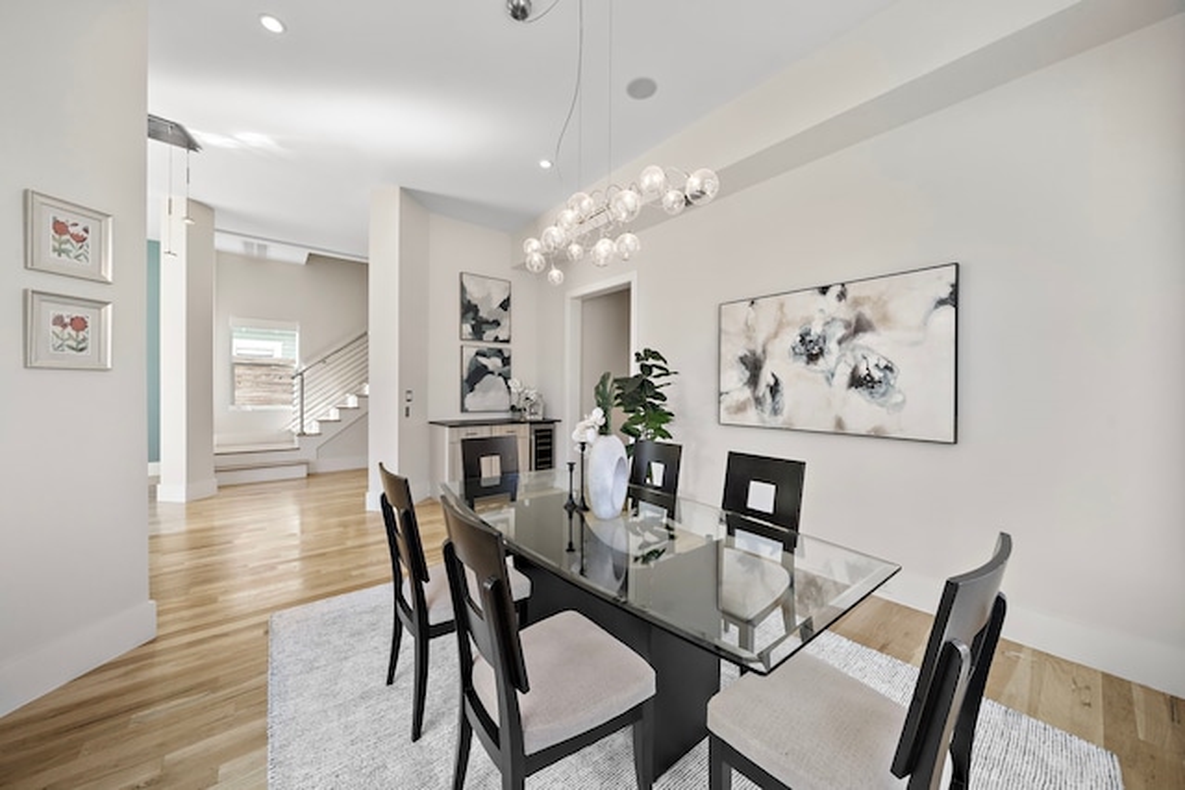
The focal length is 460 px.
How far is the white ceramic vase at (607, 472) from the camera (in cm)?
201.2
